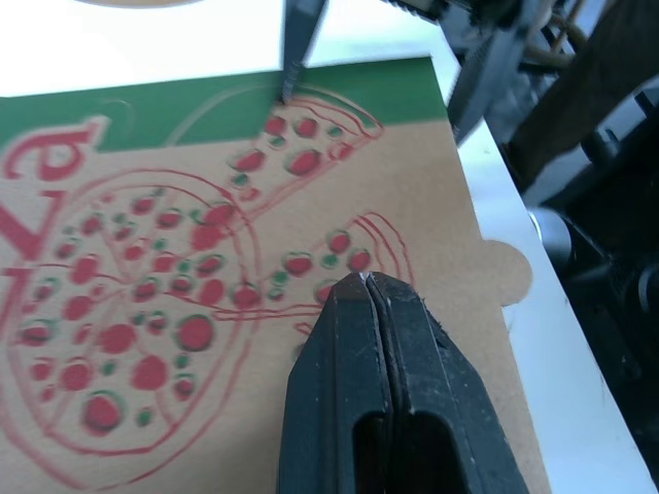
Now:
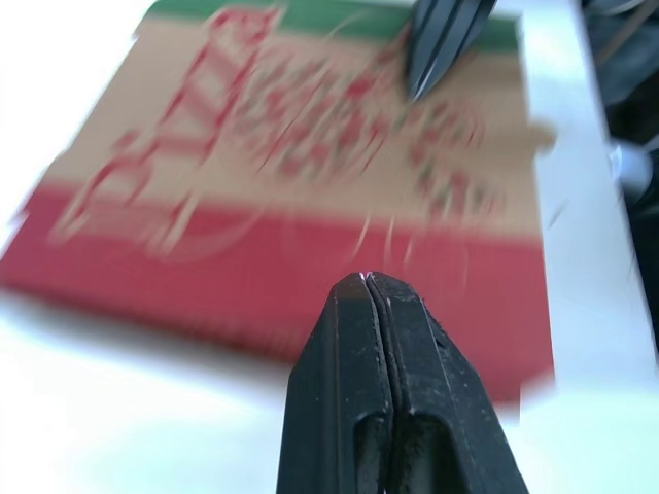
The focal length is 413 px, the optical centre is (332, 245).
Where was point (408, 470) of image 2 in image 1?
on the gripper
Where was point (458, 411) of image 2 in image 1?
on the gripper
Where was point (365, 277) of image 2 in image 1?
on the gripper
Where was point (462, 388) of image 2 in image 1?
on the gripper
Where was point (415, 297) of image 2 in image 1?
on the gripper
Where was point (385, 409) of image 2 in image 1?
on the gripper
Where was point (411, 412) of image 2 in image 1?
on the gripper
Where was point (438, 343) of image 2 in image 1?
on the gripper
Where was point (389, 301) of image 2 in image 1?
on the gripper
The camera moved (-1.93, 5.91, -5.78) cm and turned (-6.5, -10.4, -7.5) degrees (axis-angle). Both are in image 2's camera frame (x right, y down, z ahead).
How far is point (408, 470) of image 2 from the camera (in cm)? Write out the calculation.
Same point in image 1: it moves with the camera, so can't triangulate
Depth ≈ 6.0 cm
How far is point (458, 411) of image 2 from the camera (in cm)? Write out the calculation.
Same point in image 1: it moves with the camera, so can't triangulate
Depth ≈ 5.7 cm
